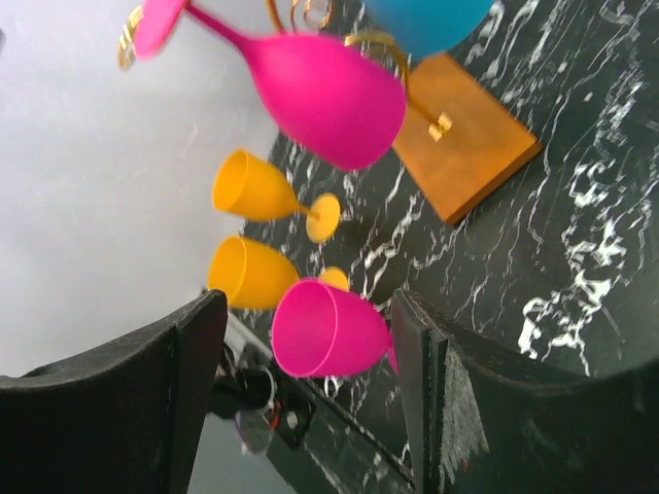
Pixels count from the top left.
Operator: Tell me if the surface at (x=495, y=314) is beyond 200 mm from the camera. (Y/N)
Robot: Y.
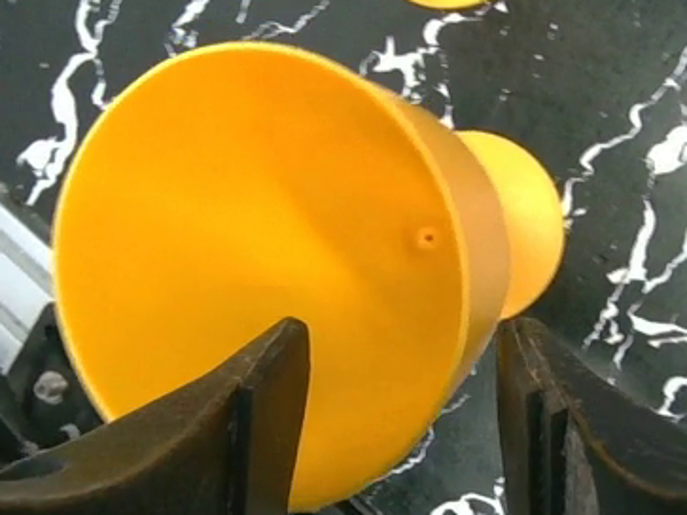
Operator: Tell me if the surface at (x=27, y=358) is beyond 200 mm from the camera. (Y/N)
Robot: Y.
